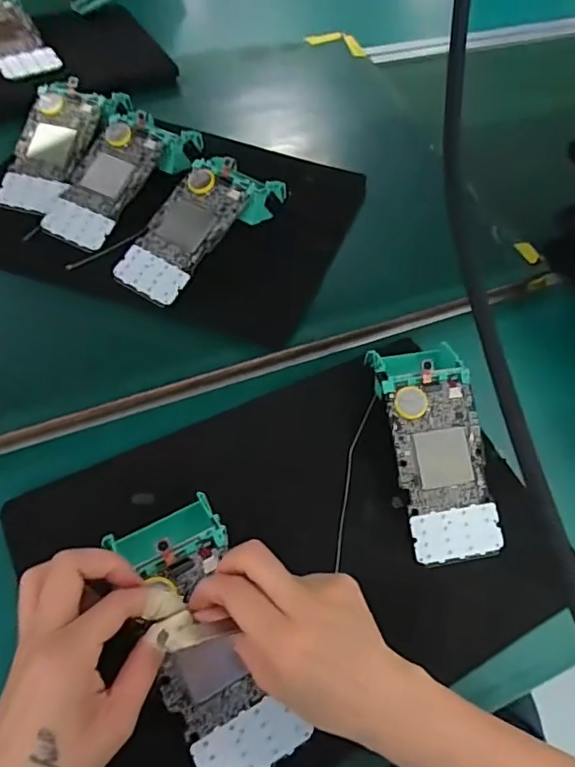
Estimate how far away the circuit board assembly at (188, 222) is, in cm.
51.2
